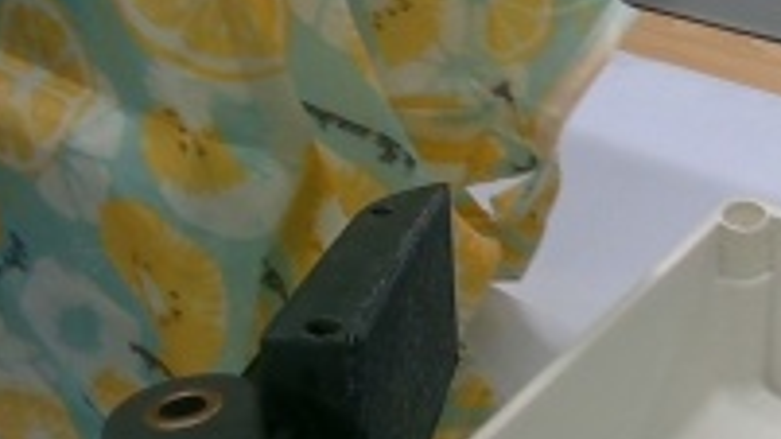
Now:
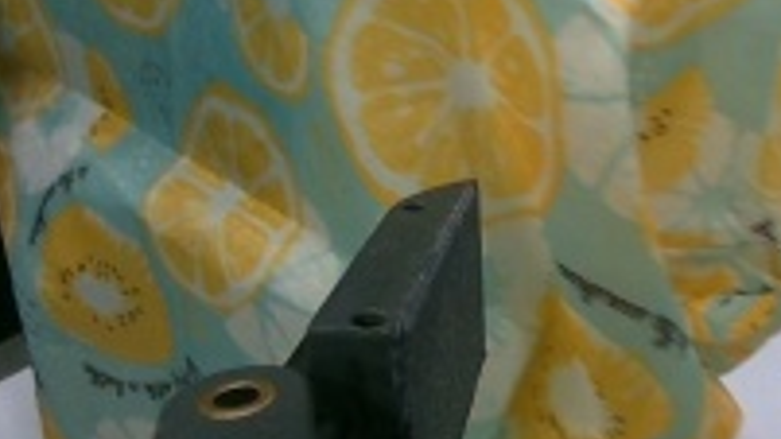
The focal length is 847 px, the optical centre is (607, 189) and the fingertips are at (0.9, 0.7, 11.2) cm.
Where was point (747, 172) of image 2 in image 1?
[481, 40]
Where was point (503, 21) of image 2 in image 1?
out of view
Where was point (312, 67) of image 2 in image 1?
out of view
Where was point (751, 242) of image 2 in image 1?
[495, 104]
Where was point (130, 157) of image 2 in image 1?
out of view
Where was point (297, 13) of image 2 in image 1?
out of view
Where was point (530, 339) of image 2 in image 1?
[295, 178]
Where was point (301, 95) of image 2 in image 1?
out of view
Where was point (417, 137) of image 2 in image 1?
[179, 0]
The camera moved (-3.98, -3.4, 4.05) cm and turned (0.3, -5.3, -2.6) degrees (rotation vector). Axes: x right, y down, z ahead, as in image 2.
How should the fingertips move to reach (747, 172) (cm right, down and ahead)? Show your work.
Same point in image 1: (481, 40)
Lens distortion: small
Corrected for the turn = (481, 40) rotated by (-0.3, 5.3, 2.6) degrees = (567, 42)
Shift in x = 567 - 747 = -180 px
Pixels from centre = 567 - 607 = -40 px
Depth = (focal length * move right - pixels from centre * move ahead) / shift = (847 * (-3.98) - (-40) * 4.05) / (-180) = (-3371.06 - (-162)) / (-180) = -3209.06 / (-180) = 17.8 cm
Right of the camera = (x - centre x) * depth / focal length = (747 - 607) * 17.8 / 847 = 2.9 cm
Down from the camera = (y - centre y) * depth / focal length = (172 - 189) * 17.8 / 847 = -0.4 cm
From the fingertips = (right, down, depth) - fingertips = (2.9, -0.4, 17.8) - (0.9, 0.7, 11.2) = (2.0, -1.1, 6.6) cm
Is that point where the fingertips would close? no
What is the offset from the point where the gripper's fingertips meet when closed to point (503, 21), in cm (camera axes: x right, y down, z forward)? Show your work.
Same point in image 1: out of view, so can't triangulate
Estimated depth: about 14.8 cm
Right of the camera = (x - centre x) * depth / focal length = (503 - 607) * 14.8 / 847 = -1.8 cm
Down from the camera = (y - centre y) * depth / focal length = (21 - 189) * 14.8 / 847 = -2.9 cm
From the fingertips = (right, down, depth) - fingertips = (-1.8, -2.9, 14.8) - (0.9, 0.7, 11.2) = (-2.7, -3.6, 3.6) cm
Is that point where the fingertips would close? no
